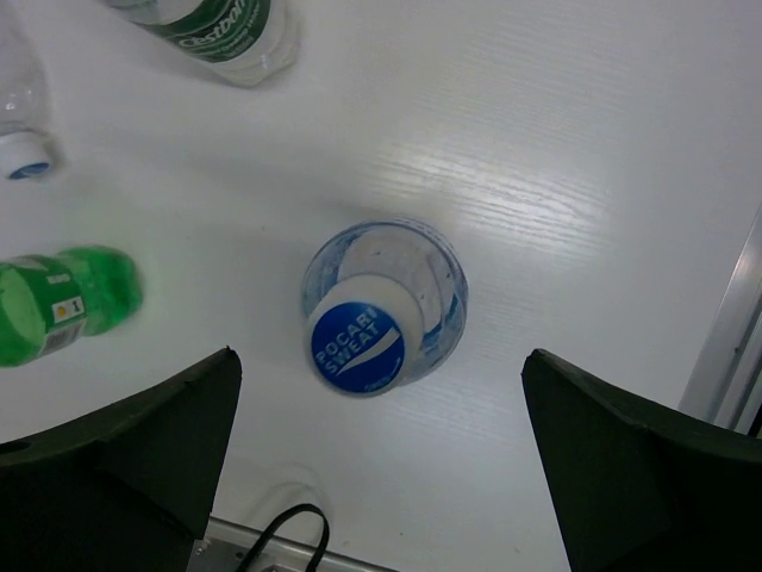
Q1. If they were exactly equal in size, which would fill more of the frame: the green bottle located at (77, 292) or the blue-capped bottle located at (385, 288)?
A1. The blue-capped bottle

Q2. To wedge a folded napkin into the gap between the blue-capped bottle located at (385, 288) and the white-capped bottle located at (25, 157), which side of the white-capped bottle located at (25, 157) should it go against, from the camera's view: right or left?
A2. Right

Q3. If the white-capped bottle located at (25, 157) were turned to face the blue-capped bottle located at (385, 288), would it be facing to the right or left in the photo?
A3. Right

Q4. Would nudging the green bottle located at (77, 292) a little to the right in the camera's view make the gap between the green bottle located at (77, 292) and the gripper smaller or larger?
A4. Smaller

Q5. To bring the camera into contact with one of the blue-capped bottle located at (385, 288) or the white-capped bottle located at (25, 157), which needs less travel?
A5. The blue-capped bottle

